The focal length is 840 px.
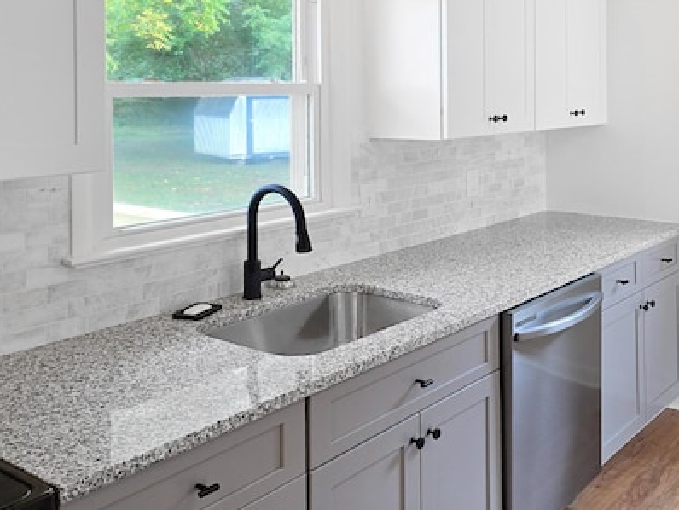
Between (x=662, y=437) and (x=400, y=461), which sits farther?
(x=662, y=437)

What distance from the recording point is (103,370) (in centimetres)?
194

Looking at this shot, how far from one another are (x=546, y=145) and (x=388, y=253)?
4.84ft

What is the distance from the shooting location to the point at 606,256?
3.15m

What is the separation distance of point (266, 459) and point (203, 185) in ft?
3.76

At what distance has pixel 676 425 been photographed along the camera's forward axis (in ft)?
12.6

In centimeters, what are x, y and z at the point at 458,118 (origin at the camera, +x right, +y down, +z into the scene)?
(43, -49, 303)

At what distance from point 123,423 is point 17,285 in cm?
66

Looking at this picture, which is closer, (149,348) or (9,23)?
(9,23)

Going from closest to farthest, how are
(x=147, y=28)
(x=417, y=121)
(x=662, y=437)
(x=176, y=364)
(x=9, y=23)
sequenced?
(x=9, y=23) < (x=176, y=364) < (x=147, y=28) < (x=417, y=121) < (x=662, y=437)

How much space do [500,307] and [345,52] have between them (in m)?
1.14

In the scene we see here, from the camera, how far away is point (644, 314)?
3532 mm

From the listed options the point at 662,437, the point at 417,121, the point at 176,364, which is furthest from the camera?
the point at 662,437

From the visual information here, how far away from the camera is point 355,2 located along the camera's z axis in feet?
10.0

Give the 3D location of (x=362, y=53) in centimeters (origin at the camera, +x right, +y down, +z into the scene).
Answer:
(9, -74, 311)

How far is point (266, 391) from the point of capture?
5.80ft

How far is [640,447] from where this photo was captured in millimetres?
3619

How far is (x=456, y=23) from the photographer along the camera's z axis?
2.97 m

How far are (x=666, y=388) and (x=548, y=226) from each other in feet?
3.00

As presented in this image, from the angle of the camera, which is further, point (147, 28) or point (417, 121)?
point (417, 121)

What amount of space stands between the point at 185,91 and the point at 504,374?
1.27m

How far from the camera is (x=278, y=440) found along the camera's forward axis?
177 centimetres

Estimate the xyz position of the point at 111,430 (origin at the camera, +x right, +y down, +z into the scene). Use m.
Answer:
(-0.42, 0.33, 1.57)
